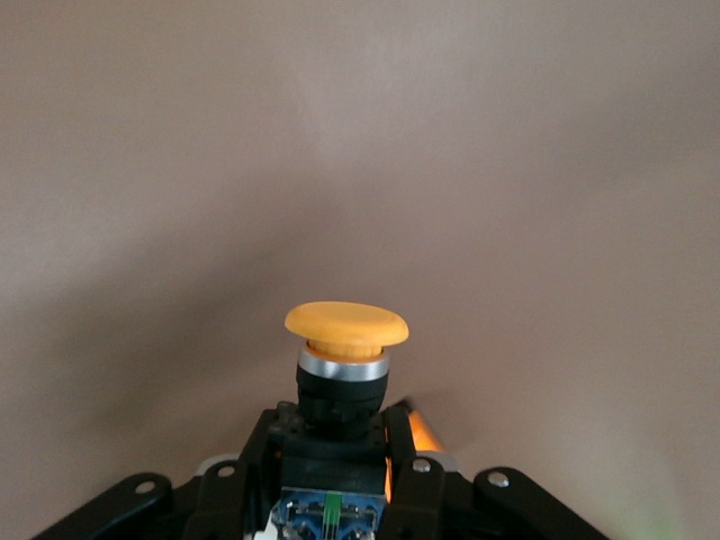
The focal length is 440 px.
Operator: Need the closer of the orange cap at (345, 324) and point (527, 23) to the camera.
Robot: the orange cap at (345, 324)
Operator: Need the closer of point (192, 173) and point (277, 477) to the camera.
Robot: point (277, 477)
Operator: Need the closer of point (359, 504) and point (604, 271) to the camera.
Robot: point (359, 504)
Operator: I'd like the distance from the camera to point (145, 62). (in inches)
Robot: approximately 14.1 inches
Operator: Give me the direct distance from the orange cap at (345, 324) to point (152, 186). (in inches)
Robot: approximately 12.7 inches
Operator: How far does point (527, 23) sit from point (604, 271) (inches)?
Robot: approximately 9.8 inches
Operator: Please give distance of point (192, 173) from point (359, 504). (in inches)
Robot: approximately 13.2 inches
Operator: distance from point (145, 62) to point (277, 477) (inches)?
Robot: approximately 14.1 inches
